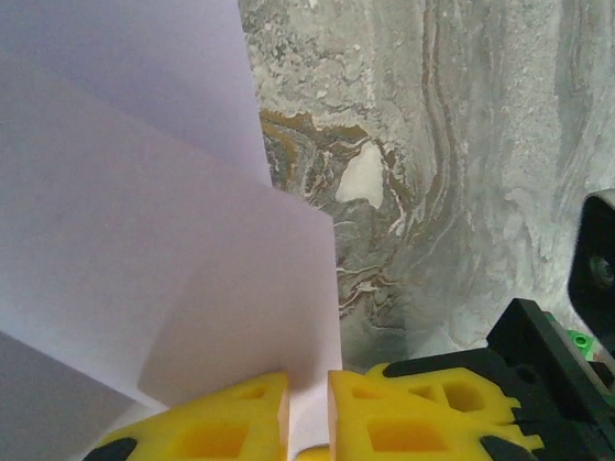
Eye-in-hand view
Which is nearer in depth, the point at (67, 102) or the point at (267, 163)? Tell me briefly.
The closer one is the point at (67, 102).
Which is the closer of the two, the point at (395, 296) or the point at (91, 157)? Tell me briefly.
Closer: the point at (91, 157)
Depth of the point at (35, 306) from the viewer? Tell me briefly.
67 millimeters.
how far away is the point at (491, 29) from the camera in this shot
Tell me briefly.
It's roughly 146 millimeters from the lens.
